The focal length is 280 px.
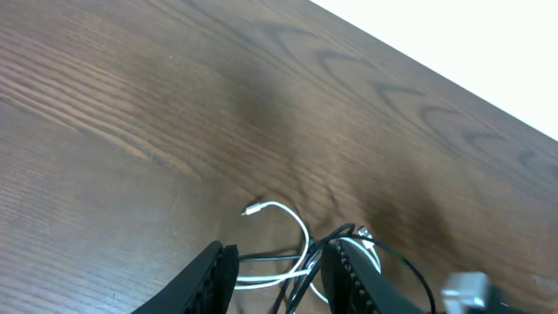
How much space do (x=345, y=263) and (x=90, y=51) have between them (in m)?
0.373

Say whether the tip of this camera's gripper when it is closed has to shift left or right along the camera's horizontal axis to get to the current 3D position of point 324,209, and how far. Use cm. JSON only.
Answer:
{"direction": "right", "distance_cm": 5.8}

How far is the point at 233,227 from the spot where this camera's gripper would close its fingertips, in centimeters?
23.9

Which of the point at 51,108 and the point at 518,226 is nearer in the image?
the point at 51,108

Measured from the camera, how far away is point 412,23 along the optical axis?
45.2cm

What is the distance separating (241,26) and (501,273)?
54.8 centimetres

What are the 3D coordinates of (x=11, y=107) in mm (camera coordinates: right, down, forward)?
(-272, -50, 284)

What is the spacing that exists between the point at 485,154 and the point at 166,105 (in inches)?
20.99

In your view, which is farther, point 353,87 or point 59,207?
point 353,87

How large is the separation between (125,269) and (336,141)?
11.64 inches

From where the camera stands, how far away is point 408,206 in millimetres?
415

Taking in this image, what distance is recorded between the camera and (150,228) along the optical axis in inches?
11.62

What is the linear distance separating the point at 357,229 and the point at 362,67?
26.0 cm

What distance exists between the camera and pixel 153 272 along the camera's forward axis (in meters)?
0.285

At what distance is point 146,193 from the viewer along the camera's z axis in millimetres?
303

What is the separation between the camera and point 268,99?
1.267 ft

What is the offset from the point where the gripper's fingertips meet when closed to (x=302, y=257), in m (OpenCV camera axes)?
(0.026, 0.086, 0.244)

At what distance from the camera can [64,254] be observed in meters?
0.265

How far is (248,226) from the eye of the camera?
330 mm

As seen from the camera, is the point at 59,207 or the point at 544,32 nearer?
the point at 59,207

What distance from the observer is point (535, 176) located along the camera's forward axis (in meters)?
0.534

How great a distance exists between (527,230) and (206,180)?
0.546 m

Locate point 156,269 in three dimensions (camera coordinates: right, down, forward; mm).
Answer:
(-127, 114, 286)

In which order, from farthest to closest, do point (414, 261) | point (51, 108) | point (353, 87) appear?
point (353, 87), point (414, 261), point (51, 108)

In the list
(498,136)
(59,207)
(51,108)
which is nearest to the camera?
(59,207)

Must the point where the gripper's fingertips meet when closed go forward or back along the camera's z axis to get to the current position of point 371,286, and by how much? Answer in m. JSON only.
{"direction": "back", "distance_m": 0.029}

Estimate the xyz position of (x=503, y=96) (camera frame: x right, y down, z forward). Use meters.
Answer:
(0.420, -0.115, 0.529)
